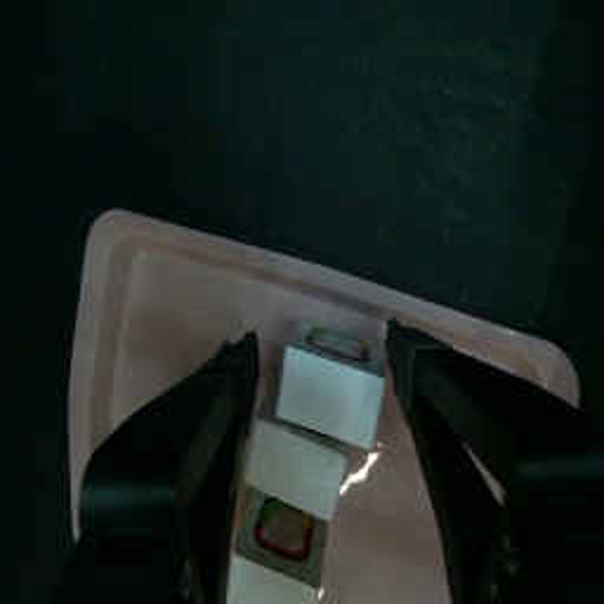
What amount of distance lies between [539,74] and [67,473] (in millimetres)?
302

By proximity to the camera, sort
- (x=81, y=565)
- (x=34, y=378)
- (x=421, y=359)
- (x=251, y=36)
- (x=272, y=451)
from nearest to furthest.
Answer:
1. (x=81, y=565)
2. (x=421, y=359)
3. (x=272, y=451)
4. (x=251, y=36)
5. (x=34, y=378)

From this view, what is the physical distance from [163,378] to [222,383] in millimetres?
118

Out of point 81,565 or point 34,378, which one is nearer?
point 81,565

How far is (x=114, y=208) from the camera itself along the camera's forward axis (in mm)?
200

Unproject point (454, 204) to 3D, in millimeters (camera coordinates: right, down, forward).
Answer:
(71, -35, 172)

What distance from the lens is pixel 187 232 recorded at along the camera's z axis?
183mm

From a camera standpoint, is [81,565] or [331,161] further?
[331,161]

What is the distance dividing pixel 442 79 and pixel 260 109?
85 mm

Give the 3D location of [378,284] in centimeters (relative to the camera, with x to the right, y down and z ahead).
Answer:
(3.6, -0.7, 17.3)

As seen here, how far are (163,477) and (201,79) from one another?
0.16 metres

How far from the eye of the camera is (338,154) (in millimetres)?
178

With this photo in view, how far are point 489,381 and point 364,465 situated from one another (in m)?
0.11

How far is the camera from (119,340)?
205mm

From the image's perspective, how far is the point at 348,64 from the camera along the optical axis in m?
0.17

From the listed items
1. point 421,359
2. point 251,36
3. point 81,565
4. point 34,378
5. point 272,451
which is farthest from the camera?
point 34,378

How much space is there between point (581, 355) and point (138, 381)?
0.23 m

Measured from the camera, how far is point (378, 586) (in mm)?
203

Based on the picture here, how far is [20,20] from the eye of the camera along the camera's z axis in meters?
0.20

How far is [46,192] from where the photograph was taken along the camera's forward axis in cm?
20.7

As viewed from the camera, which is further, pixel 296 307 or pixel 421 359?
pixel 296 307

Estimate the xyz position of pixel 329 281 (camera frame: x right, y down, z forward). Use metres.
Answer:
(0.013, -0.007, 0.174)

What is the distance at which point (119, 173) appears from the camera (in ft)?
0.65
